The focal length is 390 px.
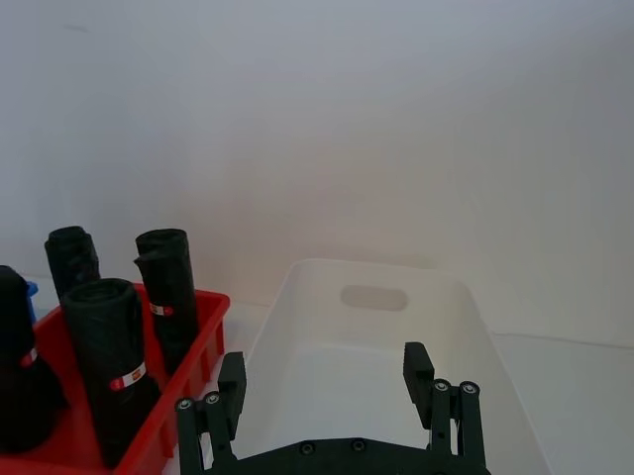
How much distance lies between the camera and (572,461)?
1.166 ft

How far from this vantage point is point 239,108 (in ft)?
1.51

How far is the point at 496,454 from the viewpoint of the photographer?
0.28 metres

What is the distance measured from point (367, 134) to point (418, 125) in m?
0.06

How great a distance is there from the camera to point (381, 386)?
1.391 feet

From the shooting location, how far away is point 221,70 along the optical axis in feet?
1.46

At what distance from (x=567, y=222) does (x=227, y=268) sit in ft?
1.44

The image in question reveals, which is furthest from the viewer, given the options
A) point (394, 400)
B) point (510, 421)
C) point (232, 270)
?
point (232, 270)

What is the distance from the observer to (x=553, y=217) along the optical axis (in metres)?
0.45

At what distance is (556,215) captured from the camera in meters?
0.45

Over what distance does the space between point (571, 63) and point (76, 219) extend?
63.7 cm

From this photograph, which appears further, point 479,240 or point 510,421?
point 479,240

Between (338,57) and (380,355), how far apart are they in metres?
0.34

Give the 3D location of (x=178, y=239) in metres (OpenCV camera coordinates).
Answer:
(-0.130, 0.002, 0.369)

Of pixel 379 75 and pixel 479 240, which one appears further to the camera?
pixel 479 240

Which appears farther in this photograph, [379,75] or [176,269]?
[379,75]

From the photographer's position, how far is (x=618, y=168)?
41.8 cm

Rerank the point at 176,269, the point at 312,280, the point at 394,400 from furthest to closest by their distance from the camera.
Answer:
1. the point at 312,280
2. the point at 394,400
3. the point at 176,269

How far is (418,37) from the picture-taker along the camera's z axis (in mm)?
398

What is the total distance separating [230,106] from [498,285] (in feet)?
1.33

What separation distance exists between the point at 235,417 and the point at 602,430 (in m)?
0.42

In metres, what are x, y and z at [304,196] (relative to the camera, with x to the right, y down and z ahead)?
(-0.014, -0.053, 0.494)

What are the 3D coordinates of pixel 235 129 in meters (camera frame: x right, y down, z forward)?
(-0.097, -0.132, 0.471)
